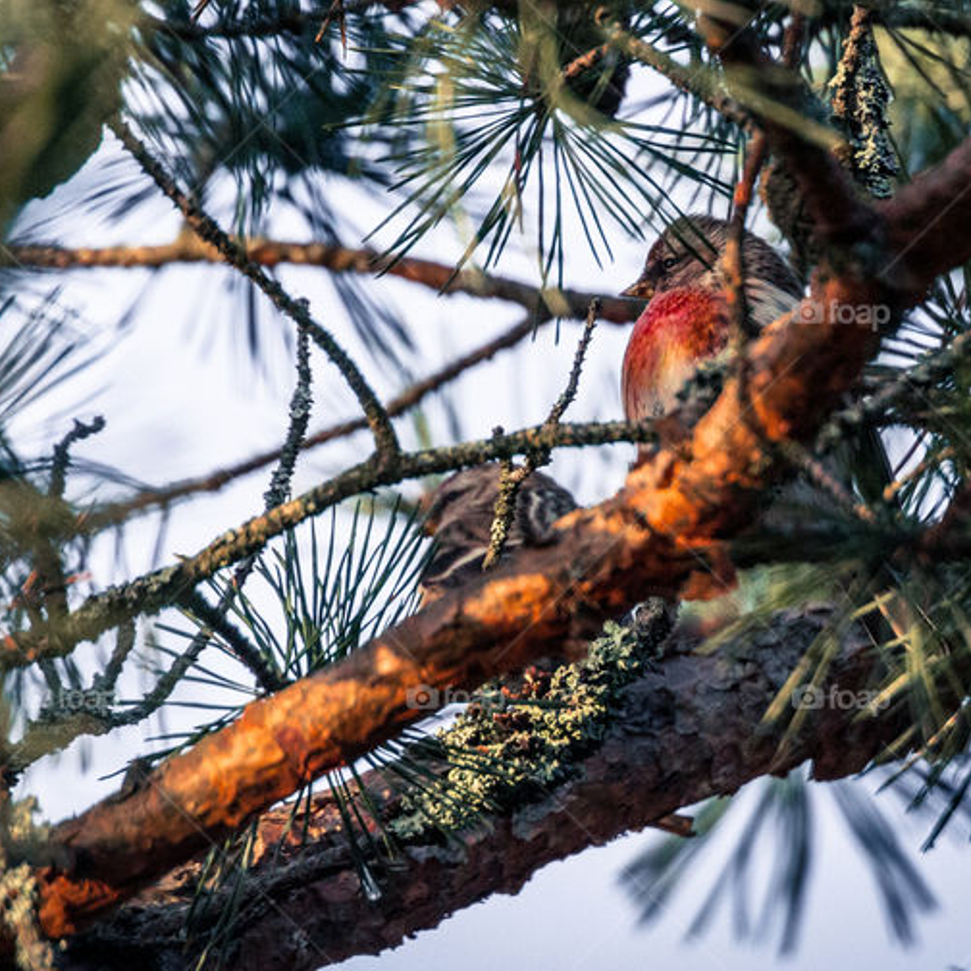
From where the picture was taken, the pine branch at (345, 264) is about 643 millimetres away.
